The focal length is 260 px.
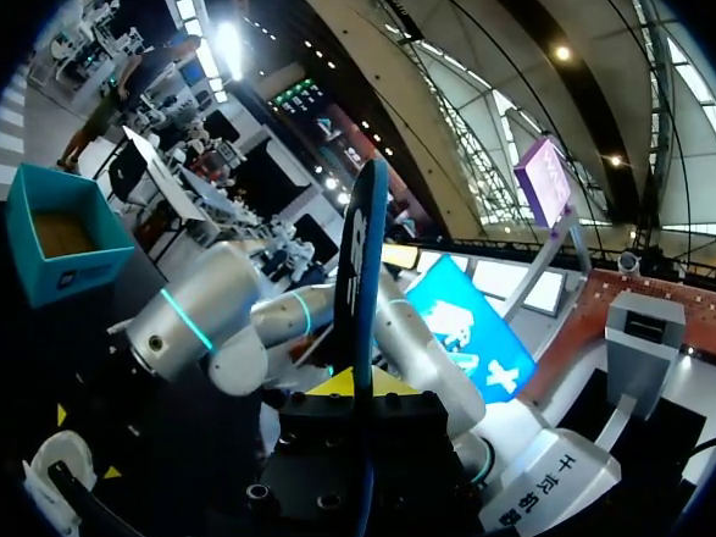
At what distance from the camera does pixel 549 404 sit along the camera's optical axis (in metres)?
1.394

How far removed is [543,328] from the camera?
82.56 inches

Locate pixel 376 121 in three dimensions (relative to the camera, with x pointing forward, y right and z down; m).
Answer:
(5.897, 0.447, -3.798)

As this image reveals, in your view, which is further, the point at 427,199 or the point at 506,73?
the point at 427,199

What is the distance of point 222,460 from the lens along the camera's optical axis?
0.433 metres

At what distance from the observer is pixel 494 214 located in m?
5.387

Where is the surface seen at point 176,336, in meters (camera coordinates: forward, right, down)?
(0.223, -0.198, 0.073)

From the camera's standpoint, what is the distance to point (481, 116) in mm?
4471

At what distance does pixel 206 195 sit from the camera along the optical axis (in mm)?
2716

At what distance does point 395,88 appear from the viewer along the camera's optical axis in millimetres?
4887

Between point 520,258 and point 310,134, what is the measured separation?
5.759 m

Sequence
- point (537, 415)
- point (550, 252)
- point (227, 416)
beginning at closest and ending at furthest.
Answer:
point (537, 415) → point (227, 416) → point (550, 252)

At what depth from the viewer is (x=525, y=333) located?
2.250 metres

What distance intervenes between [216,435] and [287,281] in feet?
10.234

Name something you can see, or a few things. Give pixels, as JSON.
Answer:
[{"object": "insole", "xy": [365, 276]}]

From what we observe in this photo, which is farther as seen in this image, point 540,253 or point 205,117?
point 205,117

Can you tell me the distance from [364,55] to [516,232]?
5.201 m

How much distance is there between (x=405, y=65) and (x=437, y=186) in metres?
3.206
